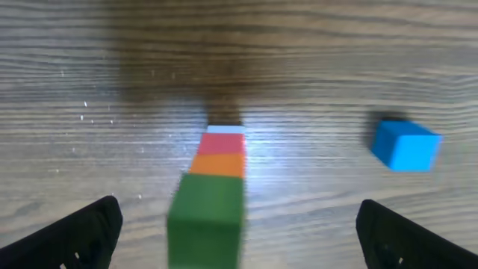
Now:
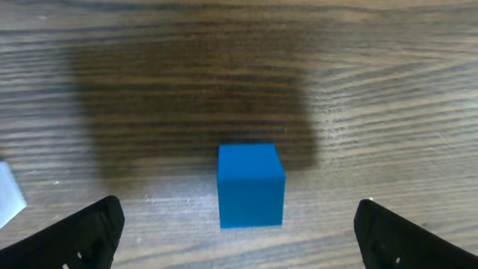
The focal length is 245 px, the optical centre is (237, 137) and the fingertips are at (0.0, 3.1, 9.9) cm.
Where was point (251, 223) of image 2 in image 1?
[412, 167]
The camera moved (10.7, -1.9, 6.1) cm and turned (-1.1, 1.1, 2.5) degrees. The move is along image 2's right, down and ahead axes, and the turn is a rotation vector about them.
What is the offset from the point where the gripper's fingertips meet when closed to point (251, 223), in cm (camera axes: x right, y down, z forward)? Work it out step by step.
Same point in image 1: (412, 167)
Lens distortion: small
With the camera's turn undone = (412, 167) rotated by (1.1, -1.1, -2.5) degrees = (406, 154)
Disparity in x = 406 − 251 = 155 px
Pixels from centre = 406 − 237 = 169 px
Depth = (focal length × move right − pixels from centre × move ahead) / disparity = (245 × 10.7 − 169 × 6.1) / 155 = (2621.5 − 1030.9) / 155 = 1590.6 / 155 = 10.3 cm
Right of the camera = (x − centre x) × depth / focal length = (251 − 237) × 10.3 / 245 = 0.6 cm
Down from the camera = (y − centre y) × depth / focal length = (223 − 137) × 10.3 / 245 = 3.6 cm
From the fingertips = (right, down, depth) − fingertips = (0.6, 3.6, 10.3) − (0.0, 3.1, 9.9) = (0.6, 0.5, 0.4) cm
Between the fingers? yes
